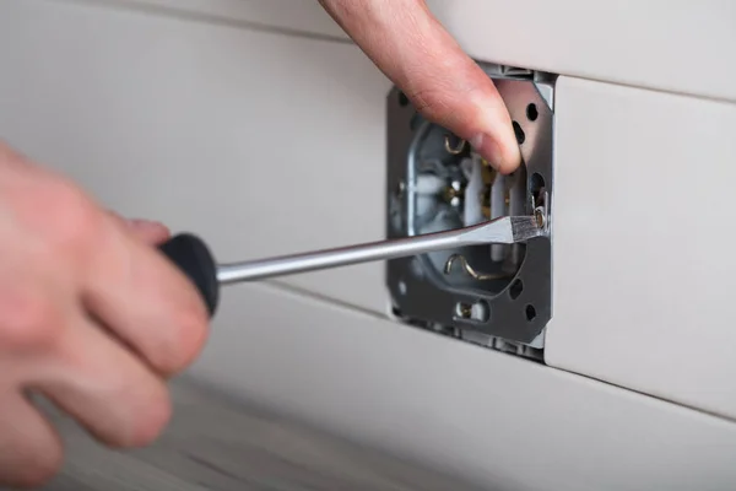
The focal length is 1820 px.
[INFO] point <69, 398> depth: 0.390 m
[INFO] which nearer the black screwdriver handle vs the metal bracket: The black screwdriver handle
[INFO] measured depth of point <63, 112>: 0.665 m
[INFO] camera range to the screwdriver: 0.448 m
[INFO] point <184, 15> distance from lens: 0.601 m
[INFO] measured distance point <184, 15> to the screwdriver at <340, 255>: 0.180 m
